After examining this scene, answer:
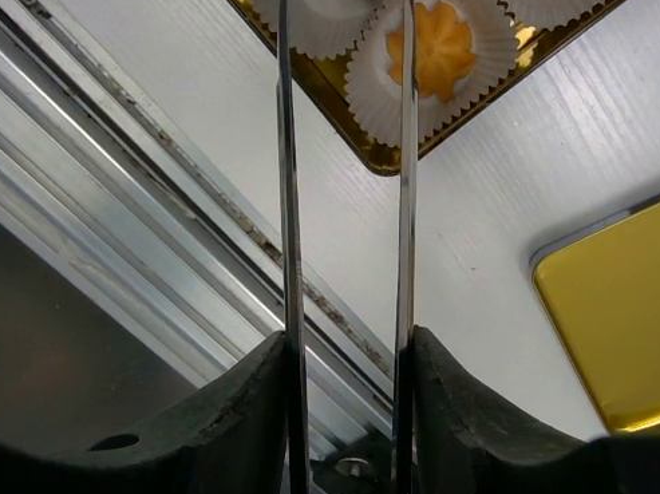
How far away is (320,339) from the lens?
357 millimetres

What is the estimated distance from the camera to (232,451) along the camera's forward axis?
3.12 inches

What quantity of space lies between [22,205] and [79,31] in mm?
111

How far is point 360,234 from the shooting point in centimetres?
30.9

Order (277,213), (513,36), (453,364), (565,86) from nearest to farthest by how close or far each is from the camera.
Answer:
(453,364)
(513,36)
(565,86)
(277,213)

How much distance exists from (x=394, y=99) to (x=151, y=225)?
165 millimetres

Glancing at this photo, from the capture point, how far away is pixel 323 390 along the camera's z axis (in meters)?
0.37

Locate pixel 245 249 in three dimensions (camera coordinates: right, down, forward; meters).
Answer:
(-0.053, 0.002, 0.339)

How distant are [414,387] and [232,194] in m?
0.22

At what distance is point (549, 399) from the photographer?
34.5cm

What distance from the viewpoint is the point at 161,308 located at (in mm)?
352

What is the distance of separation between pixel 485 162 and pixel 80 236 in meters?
0.24

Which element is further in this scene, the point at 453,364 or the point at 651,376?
the point at 651,376

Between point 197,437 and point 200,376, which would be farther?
point 200,376

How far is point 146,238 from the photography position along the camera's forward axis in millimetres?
330

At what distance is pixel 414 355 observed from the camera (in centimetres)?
12.3

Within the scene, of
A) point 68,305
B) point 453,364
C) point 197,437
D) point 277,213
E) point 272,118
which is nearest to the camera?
point 197,437

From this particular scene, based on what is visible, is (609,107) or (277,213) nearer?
(609,107)

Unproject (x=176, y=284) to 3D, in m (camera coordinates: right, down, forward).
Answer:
(-0.097, 0.024, 0.342)

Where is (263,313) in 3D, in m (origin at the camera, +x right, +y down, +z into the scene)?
(-0.043, 0.043, 0.346)

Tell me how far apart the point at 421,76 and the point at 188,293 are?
0.20 metres

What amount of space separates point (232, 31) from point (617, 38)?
0.18m

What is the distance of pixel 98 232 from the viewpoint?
0.33 meters
